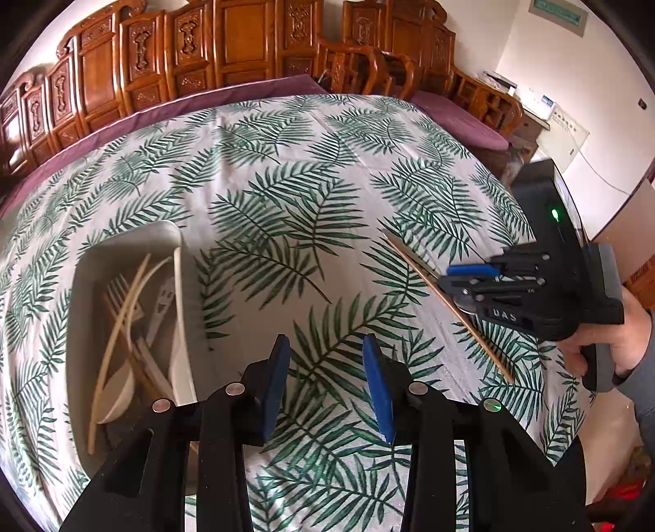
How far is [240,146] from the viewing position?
33.3 cm

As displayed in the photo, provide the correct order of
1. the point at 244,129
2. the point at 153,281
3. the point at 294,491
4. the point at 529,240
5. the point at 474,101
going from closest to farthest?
the point at 294,491 → the point at 153,281 → the point at 529,240 → the point at 244,129 → the point at 474,101

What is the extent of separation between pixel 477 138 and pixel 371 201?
86.2cm

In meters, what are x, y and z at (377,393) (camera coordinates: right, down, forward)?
(0.019, 0.043, 0.087)

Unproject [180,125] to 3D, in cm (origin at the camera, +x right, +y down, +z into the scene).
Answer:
(-29.4, -30.8, 37.2)

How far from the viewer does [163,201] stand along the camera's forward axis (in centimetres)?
26.0

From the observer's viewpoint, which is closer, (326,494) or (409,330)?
(326,494)

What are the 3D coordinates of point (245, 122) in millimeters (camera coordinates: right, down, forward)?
(-149, -286, 379)

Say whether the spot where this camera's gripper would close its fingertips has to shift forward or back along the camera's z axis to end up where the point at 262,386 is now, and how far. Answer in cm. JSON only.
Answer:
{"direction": "back", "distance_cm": 4.8}

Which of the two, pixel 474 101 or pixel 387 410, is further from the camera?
pixel 474 101

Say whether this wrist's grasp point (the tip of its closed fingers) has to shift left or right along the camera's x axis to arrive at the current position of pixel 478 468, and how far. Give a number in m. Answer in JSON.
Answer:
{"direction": "right", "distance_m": 0.044}

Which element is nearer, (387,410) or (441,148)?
(387,410)

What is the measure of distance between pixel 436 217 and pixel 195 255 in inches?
11.32

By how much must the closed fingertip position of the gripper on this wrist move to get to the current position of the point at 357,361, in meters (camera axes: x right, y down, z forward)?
(0.025, 0.032, 0.065)

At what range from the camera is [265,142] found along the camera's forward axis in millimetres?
342

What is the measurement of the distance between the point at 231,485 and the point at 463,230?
34.2 cm

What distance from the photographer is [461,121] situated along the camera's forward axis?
787 millimetres

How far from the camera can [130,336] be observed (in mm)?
157

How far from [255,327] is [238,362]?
3.3cm

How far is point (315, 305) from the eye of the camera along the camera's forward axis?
216 millimetres

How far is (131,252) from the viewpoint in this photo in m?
0.18

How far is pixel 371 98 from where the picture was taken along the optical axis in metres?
0.51

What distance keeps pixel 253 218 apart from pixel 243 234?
0.02 meters

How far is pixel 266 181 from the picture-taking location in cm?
29.3

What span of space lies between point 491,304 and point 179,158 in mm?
434

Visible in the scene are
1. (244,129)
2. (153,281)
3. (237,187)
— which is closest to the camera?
(153,281)

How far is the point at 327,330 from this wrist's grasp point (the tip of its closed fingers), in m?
0.08
